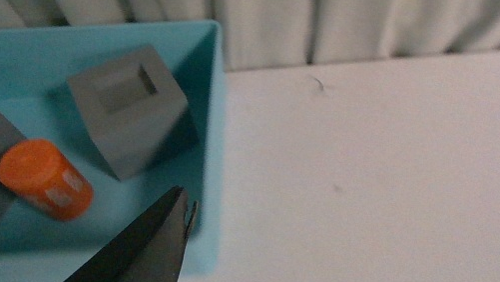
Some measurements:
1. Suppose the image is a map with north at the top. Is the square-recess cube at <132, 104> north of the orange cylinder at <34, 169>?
Yes.
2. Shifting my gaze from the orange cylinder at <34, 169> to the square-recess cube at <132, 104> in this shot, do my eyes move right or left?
Right.
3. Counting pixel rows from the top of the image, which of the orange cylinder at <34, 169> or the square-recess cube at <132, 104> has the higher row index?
The orange cylinder.
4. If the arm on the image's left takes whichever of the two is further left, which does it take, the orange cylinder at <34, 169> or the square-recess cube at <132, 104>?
The orange cylinder.
